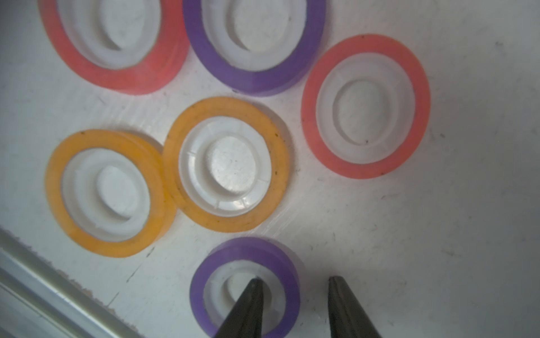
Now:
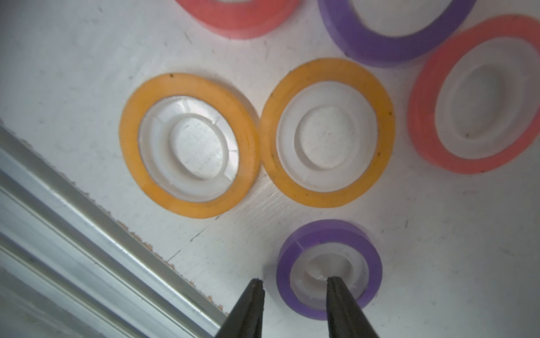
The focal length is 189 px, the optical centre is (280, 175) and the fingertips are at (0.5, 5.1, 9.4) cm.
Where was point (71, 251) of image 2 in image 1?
[17, 306]
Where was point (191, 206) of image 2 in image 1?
[115, 246]
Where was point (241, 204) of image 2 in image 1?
[165, 238]
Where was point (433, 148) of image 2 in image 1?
[327, 159]
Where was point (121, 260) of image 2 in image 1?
[64, 310]
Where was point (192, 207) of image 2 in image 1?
[117, 247]
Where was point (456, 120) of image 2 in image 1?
[349, 130]
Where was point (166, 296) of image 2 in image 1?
out of view
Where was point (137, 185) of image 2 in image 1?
[65, 233]
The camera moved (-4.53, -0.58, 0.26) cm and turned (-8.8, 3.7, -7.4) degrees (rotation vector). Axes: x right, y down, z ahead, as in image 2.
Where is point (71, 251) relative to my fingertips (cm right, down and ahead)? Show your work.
In image 1: (17, 306)
Lens distortion: small
Without the rotation = (17, 306) rotated by (8.8, -3.7, 7.4) degrees = (-12, 242)
Disparity in x = -12 - 71 = -83 px
Pixels from centre = -12 - 280 = -292 px
Depth = (focal length · move right - pixels from centre · move ahead) / disparity = (189 · (-4.53) - (-292) · 0.26) / (-83) = (-856.17 - (-75.92)) / (-83) = -780.25 / (-83) = 9.4 cm
Right of the camera ≈ -10.5 cm
Down from the camera ≈ 3.5 cm
Offset = (right, down, depth) - fingertips = (-10.5, 3.5, 9.4) - (0.5, 5.1, 9.4) = (-11.0, -1.6, 0.0) cm
Between the fingers? no
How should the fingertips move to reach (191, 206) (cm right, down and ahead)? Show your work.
In image 1: (115, 246)
Lens distortion: small
Without the rotation = (115, 246) rotated by (8.8, -3.7, 7.4) degrees = (93, 195)
Disparity in x = 93 - 191 = -98 px
Pixels from centre = 93 - 280 = -187 px
Depth = (focal length · move right - pixels from centre · move ahead) / disparity = (189 · (-4.53) - (-187) · 0.26) / (-98) = (-856.17 - (-48.62)) / (-98) = -807.55 / (-98) = 8.2 cm
Right of the camera = (x - centre x) · depth / focal length = (191 - 280) · 8.2 / 189 = -3.9 cm
Down from the camera = (y - centre y) · depth / focal length = (206 - 175) · 8.2 / 189 = 1.3 cm
Offset = (right, down, depth) - fingertips = (-3.9, 1.3, 8.2) - (0.5, 5.1, 9.4) = (-4.4, -3.8, -1.2) cm
Between the fingers? no
